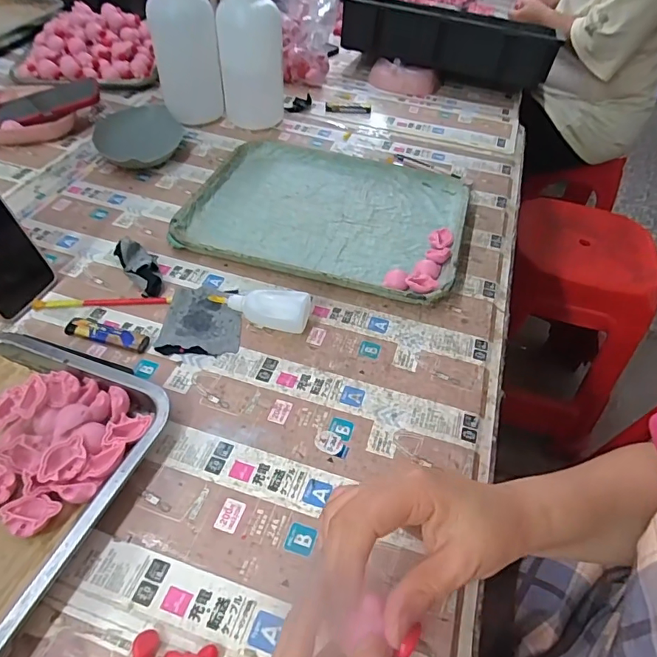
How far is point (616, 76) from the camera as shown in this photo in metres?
1.101

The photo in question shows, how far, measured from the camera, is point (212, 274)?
539 mm

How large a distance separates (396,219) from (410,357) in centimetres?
22.6

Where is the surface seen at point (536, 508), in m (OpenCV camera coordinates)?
(0.120, 0.104, 0.271)

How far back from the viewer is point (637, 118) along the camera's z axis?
117.4 centimetres

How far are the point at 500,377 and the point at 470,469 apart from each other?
112mm

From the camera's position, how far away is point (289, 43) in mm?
857

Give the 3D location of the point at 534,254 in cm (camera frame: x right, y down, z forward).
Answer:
(41.1, -14.7, 93.1)

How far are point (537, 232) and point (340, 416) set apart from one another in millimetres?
754

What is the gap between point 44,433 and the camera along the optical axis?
38.0cm

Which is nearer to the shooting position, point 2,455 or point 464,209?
point 2,455

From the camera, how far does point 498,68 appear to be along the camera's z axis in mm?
837

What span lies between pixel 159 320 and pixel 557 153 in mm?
1203

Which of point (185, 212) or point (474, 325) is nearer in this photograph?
point (474, 325)

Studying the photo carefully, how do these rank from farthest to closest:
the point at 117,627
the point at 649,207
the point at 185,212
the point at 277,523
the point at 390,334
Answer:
the point at 649,207
the point at 185,212
the point at 390,334
the point at 277,523
the point at 117,627

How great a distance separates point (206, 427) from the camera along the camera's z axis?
0.406 metres

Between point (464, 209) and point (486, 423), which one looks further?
point (464, 209)

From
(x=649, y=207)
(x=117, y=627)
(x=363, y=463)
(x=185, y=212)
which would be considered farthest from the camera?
(x=649, y=207)

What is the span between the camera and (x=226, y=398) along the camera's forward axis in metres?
0.427

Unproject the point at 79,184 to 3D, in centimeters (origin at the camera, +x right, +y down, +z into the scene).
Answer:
(-33.8, -19.6, 64.4)

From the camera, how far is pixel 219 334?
0.475 metres

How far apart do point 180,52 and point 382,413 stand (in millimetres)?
627

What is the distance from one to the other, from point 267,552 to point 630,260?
37.16 inches
